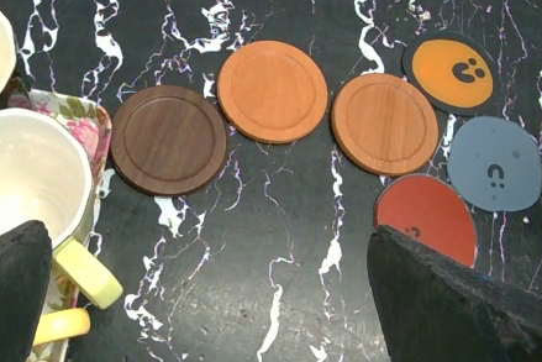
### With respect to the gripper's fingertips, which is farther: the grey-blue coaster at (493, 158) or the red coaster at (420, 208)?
The grey-blue coaster.

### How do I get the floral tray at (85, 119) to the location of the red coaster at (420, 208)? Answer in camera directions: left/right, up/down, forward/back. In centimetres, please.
25.9 cm right, then 6.8 cm down, then 1.6 cm forward.

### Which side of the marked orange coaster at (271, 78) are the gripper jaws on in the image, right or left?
Left.

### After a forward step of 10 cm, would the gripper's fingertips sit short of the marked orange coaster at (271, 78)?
Yep.

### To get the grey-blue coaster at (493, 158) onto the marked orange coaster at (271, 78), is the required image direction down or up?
Up.

